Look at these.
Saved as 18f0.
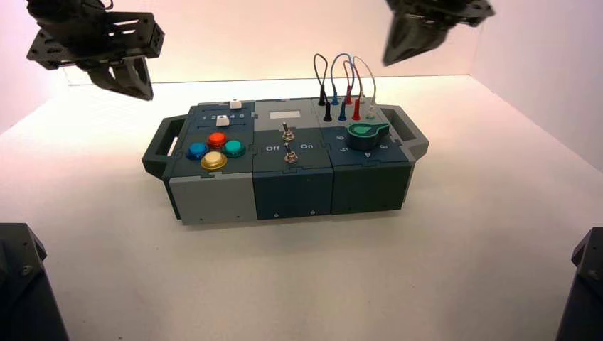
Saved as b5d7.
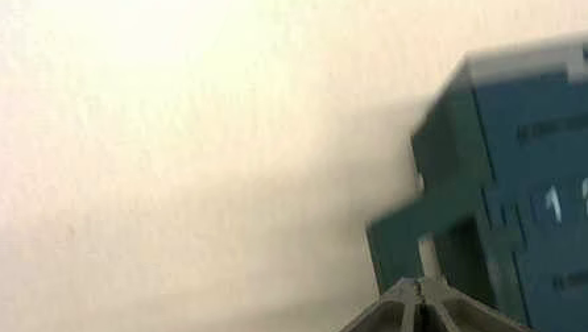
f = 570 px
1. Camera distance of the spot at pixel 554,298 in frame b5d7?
0.188 m
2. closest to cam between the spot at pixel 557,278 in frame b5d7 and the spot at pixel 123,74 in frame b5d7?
the spot at pixel 557,278 in frame b5d7
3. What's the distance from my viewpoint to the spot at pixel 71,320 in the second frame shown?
0.266 m
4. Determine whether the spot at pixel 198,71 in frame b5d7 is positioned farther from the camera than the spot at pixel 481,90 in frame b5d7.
yes
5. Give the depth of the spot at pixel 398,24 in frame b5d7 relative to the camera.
0.289 m
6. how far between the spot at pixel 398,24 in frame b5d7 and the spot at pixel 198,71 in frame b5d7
0.101 m
